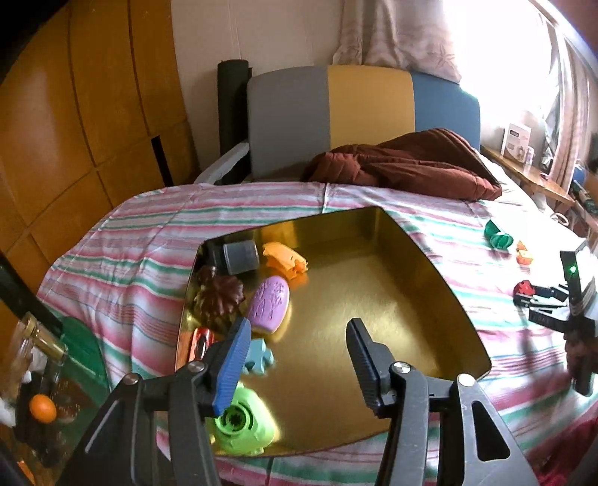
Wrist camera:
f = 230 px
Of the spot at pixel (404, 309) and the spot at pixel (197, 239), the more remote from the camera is the spot at pixel (197, 239).
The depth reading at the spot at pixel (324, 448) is 0.121 metres.
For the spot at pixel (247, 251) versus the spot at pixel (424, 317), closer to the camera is the spot at pixel (424, 317).
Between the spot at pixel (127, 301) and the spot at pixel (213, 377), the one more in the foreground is the spot at pixel (213, 377).
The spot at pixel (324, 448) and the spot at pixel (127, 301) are 0.347 metres apart.
